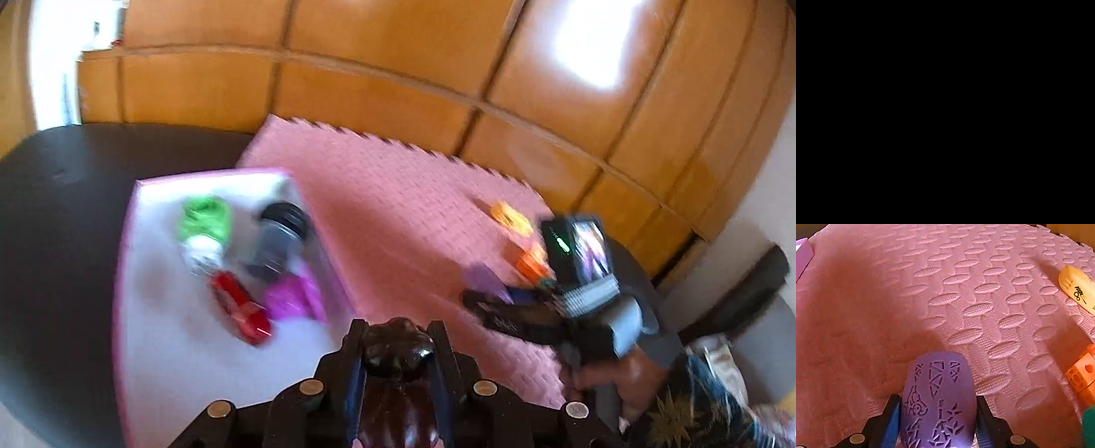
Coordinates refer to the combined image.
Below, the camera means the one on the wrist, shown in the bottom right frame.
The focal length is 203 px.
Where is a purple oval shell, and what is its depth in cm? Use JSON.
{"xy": [938, 417], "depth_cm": 9.5}
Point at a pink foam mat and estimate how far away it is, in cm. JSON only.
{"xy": [908, 276], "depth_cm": 19.4}
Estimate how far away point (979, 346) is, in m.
0.15
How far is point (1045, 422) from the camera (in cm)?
11.8
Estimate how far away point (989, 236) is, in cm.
24.4
